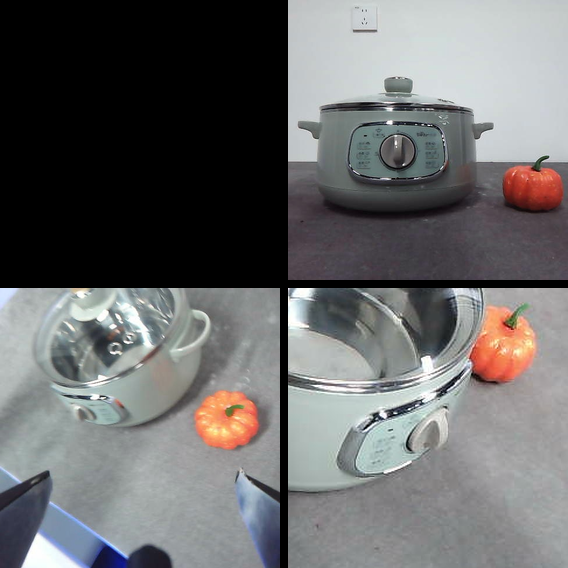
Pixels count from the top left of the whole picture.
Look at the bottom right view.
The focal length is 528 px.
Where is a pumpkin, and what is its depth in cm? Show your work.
Position in the image: (503, 345)
Edge pixels: (493, 381), (518, 311)
Span in the image = √((518 - 493)² + (381 - 311)²) = 74 px
Real span ≈ 7.7 cm
Distance = focal length × real span / span in the image = 528 × 7.7 / 74 = 54.9 cm
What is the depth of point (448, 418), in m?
0.387
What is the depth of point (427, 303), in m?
0.451
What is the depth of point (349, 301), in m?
0.493
